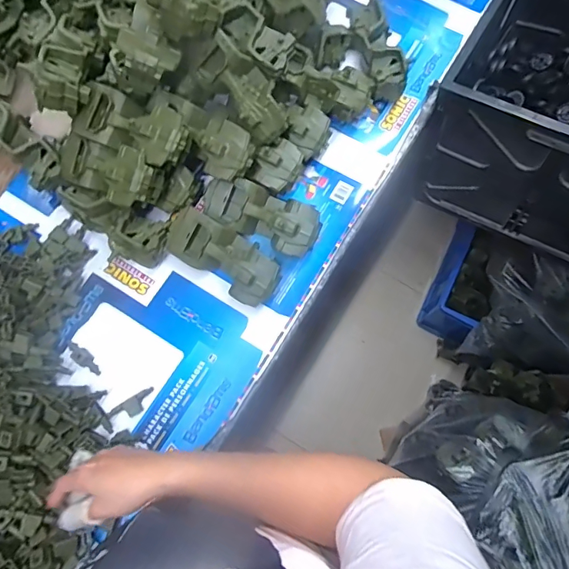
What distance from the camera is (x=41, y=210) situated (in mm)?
723

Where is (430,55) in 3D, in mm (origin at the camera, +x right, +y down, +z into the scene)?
(268, -420, 823)

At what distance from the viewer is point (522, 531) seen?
724mm

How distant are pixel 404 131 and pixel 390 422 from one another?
3.009 ft

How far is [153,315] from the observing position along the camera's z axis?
2.227ft

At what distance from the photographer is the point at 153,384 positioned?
0.65 metres

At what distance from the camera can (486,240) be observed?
1.23 metres

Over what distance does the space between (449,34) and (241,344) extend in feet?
2.26

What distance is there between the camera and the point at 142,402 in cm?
63.4

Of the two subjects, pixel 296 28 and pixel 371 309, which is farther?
pixel 371 309

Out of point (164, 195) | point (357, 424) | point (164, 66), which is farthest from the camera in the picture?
point (357, 424)

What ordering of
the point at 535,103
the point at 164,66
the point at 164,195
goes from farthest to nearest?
the point at 535,103
the point at 164,195
the point at 164,66

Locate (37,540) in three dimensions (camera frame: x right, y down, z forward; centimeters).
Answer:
(-30.4, 31.6, 55.1)

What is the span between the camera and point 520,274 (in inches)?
40.19

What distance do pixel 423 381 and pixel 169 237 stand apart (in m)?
1.00

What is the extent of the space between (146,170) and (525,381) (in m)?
0.96

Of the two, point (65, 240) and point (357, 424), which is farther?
point (357, 424)

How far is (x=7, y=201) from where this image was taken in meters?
0.73

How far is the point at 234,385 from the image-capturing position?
646 mm

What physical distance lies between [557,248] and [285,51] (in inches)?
25.61

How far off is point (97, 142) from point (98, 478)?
1.489 feet

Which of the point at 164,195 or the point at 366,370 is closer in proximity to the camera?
the point at 164,195

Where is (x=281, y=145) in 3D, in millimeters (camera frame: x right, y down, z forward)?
(-5, -210, 679)
